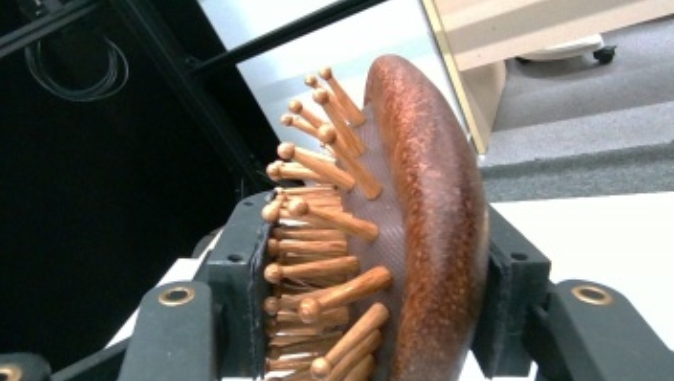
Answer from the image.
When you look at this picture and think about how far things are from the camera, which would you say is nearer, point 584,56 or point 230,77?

Between point 230,77 and point 584,56, the nearer to the camera turns out to be point 230,77.

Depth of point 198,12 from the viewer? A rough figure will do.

Judging by eye, point 198,12 is 1.3m from the camera.

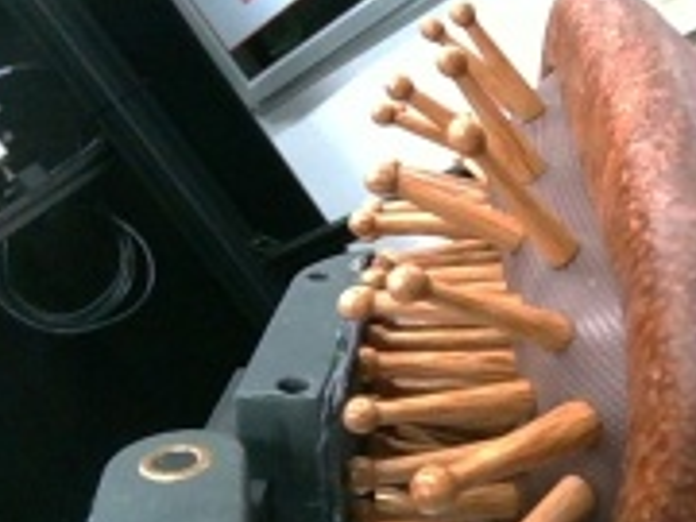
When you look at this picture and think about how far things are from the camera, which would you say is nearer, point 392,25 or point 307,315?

Between point 307,315 and point 392,25, the nearer to the camera turns out to be point 307,315.

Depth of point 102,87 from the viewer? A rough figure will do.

Judging by eye, point 102,87 is 1.5m from the camera.

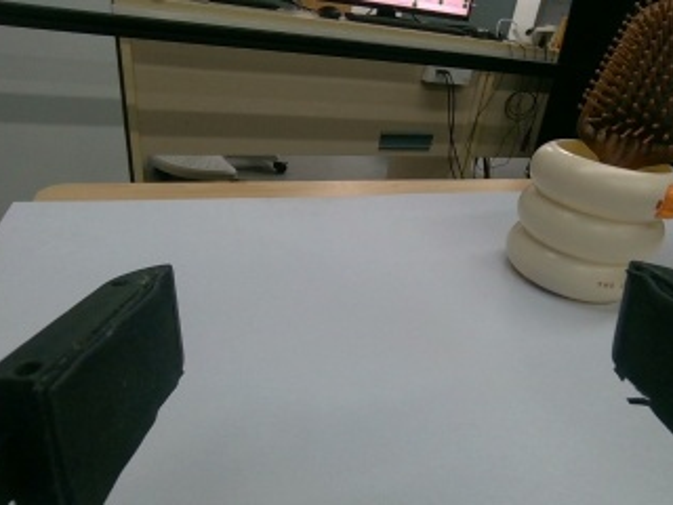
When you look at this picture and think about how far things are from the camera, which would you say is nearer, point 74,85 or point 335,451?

Between point 335,451 and point 74,85, the nearer to the camera turns out to be point 335,451.

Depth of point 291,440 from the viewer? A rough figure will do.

Judging by eye, point 291,440 is 0.2m from the camera.

